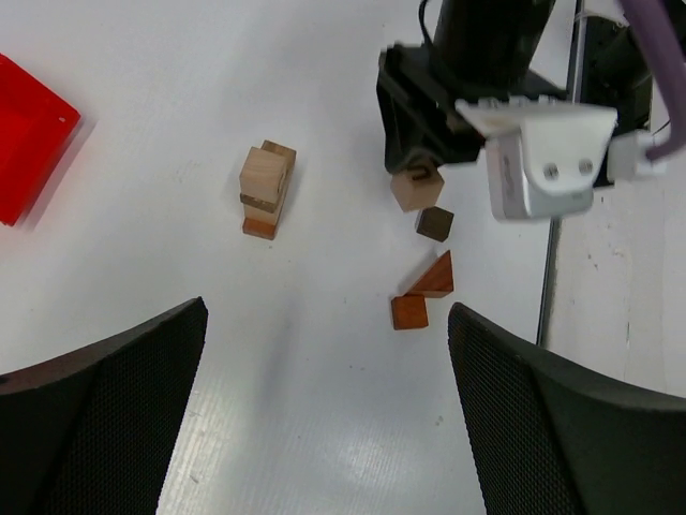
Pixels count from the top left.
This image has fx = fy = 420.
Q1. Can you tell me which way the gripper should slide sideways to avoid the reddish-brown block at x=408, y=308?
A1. Left.

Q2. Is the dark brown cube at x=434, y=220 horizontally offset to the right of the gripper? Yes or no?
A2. Yes.

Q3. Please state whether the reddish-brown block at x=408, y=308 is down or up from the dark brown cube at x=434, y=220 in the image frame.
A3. Down.

